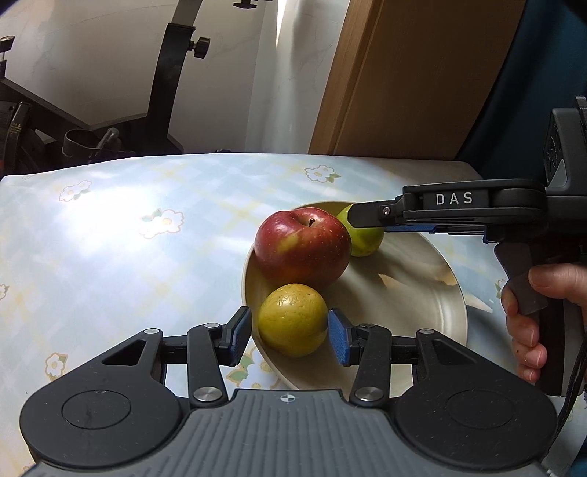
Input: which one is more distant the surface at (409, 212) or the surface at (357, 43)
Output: I think the surface at (357, 43).
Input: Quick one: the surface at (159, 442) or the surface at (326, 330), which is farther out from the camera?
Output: the surface at (326, 330)
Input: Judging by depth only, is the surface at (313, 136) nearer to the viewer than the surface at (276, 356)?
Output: No
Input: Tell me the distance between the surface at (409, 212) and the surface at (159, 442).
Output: 15.3 centimetres
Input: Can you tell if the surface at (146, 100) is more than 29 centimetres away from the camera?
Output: Yes
